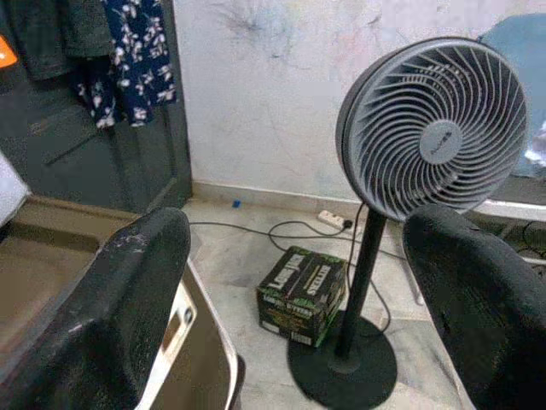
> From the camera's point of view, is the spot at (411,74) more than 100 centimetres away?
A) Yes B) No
B)
